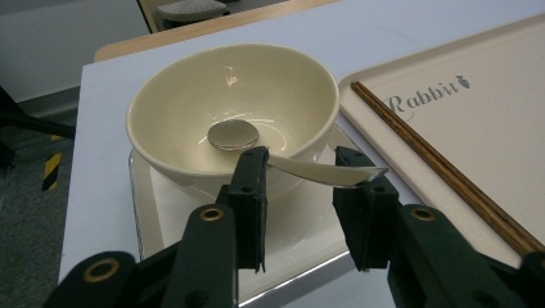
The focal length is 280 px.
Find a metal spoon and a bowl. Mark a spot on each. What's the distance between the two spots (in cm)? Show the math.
Metal spoon: pixel (233, 135), depth ≈ 20.8 cm
Bowl: pixel (260, 84), depth ≈ 21.2 cm
Gap in the image plane ≈ 4.4 cm
Depth gap = 21.2 − 20.8 = 0.4 cm
Straight-line distance = √(gap in the image plane² + depth gap²) = √(4.4² + 0.4²) = 4.4 cm
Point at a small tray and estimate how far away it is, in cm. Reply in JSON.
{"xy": [305, 244], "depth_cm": 16.7}
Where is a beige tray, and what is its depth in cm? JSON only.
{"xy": [464, 87], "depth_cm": 25.3}
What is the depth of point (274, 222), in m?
0.178
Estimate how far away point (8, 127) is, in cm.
123.1
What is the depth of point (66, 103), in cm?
130.4
